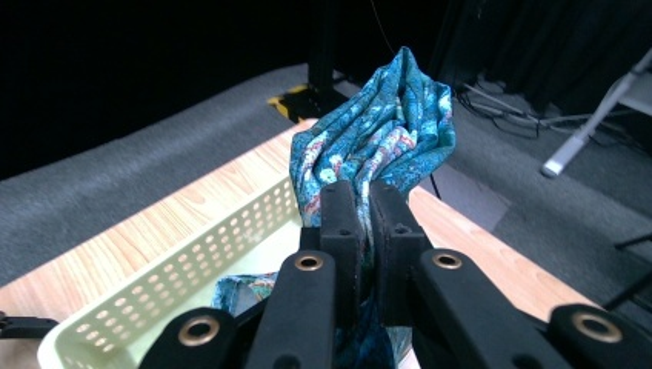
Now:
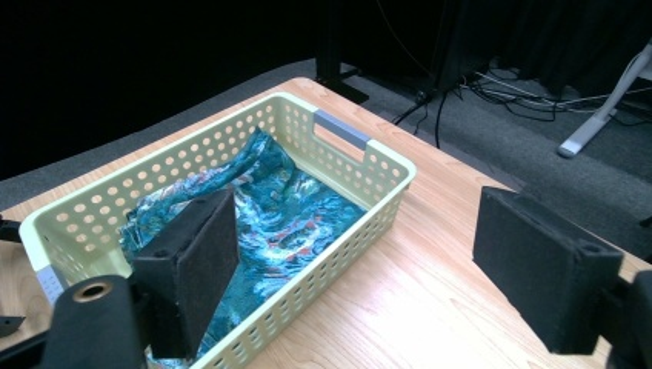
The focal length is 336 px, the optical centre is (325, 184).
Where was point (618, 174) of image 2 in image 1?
[596, 195]
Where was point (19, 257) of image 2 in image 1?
[24, 354]
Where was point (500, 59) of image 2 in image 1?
[487, 72]
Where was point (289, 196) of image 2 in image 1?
hidden
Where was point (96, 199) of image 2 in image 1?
[119, 302]
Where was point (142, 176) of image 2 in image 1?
[168, 268]
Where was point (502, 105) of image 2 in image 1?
[489, 120]
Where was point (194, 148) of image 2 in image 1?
[221, 230]
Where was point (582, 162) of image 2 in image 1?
[563, 182]
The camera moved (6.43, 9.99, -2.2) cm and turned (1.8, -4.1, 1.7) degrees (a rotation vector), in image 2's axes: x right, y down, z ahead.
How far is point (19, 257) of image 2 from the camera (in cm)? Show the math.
In image 1: (24, 354)
Lens distortion: small
Without the rotation = (24, 354) rotated by (-1.8, 4.1, -1.7) degrees = (65, 365)
Parallax in y = 365 − 257 = 108 px
Pixels from centre = 365 − 184 = 181 px
Depth = (focal length × move down − pixels from centre × move ahead) / parallax = (336 × 9.99 − 181 × (-2.2)) / 108 = (3356.64 − (-398.2)) / 108 = 3754.84 / 108 = 34.8 cm
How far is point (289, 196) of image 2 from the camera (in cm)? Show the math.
In image 1: hidden, so can't triangulate
Depth by eye ≈ 40.0 cm
